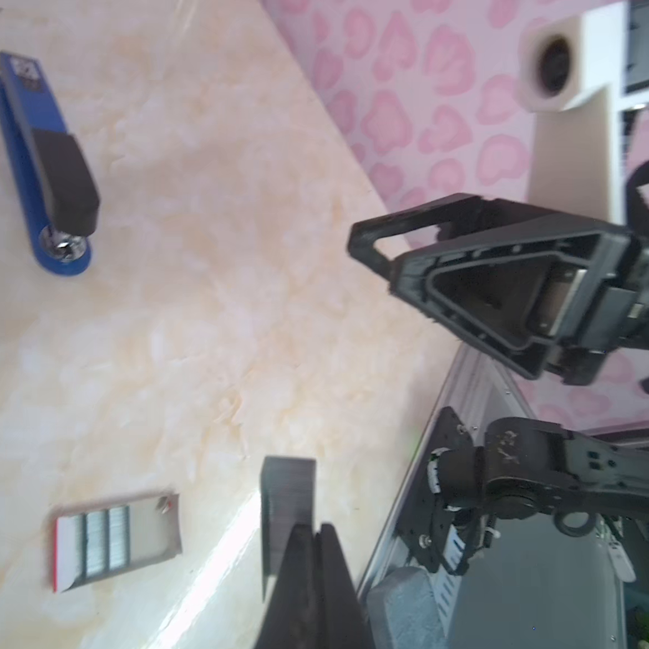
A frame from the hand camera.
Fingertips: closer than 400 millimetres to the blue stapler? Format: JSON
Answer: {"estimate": true}
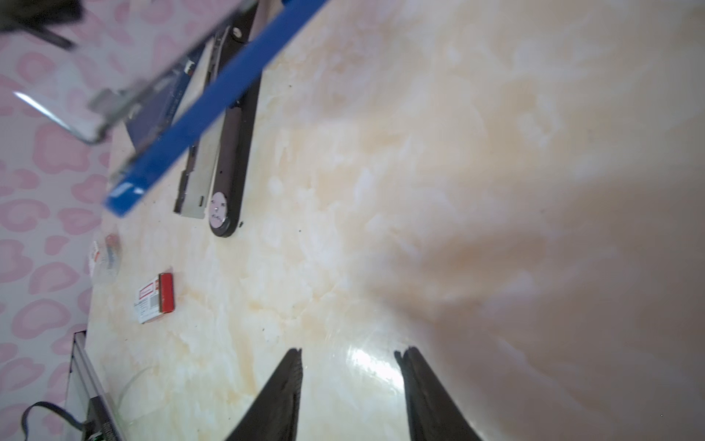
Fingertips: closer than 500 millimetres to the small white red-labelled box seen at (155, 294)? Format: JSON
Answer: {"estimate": true}
